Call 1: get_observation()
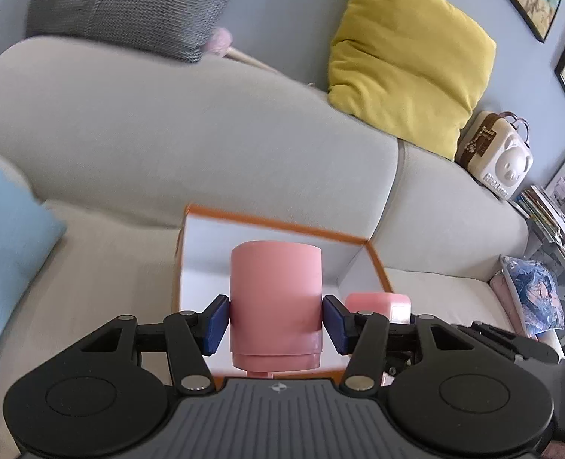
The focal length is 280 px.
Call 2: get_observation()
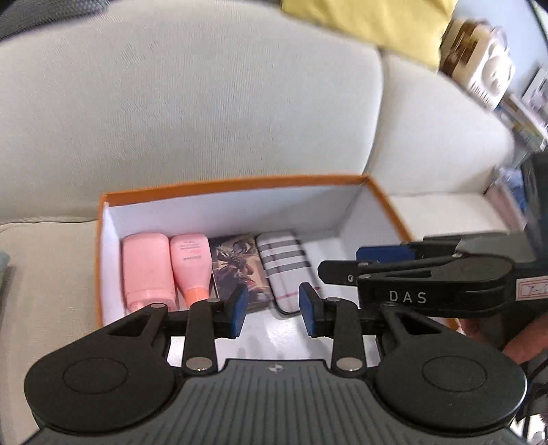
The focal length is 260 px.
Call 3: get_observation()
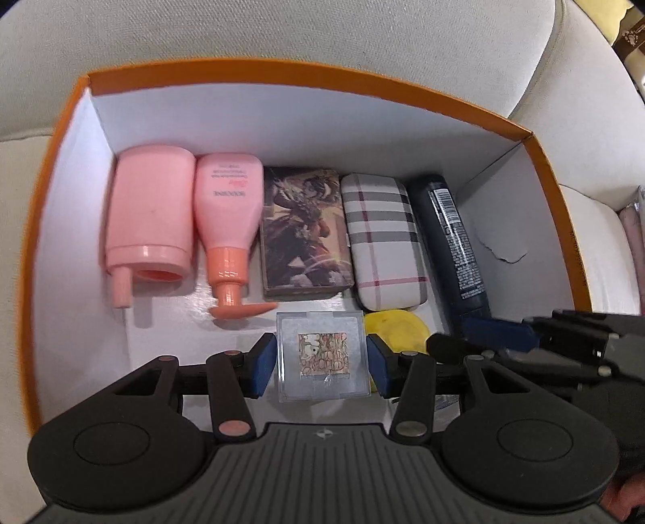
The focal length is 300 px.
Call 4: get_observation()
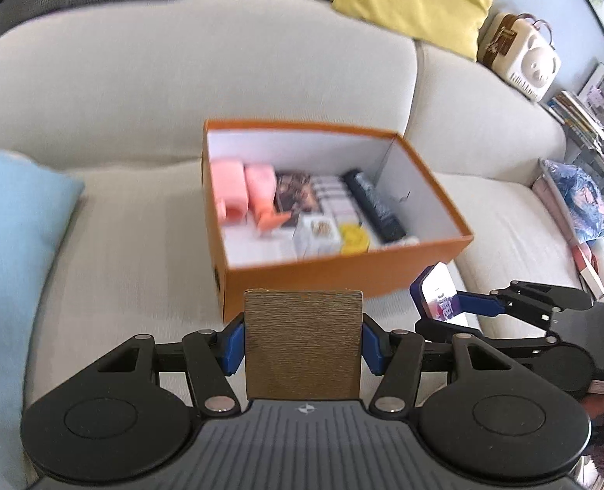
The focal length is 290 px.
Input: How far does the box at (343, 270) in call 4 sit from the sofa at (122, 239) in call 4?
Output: 28.1 cm.
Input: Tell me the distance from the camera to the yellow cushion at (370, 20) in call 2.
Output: 31.4 cm.
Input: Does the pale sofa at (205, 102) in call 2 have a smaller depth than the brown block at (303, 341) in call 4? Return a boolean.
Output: False
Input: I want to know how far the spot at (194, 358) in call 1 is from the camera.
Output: 6.9 cm.
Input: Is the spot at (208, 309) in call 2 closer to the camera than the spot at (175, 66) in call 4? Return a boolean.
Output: True
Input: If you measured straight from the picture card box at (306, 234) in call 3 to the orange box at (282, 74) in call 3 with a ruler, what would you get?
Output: 9.6 cm.
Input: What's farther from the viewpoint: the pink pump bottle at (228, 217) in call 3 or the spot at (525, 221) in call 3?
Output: The spot at (525, 221) in call 3.
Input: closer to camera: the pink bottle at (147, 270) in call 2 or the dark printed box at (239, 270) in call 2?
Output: The pink bottle.
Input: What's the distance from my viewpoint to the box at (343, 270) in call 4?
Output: 26.8 cm.
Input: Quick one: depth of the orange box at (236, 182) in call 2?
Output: 26.2 cm.
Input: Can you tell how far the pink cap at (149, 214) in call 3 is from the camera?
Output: 13.2 cm.
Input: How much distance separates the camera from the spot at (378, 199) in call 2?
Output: 29.7 cm.
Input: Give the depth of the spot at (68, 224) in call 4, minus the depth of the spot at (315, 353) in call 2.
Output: 4.4 cm.
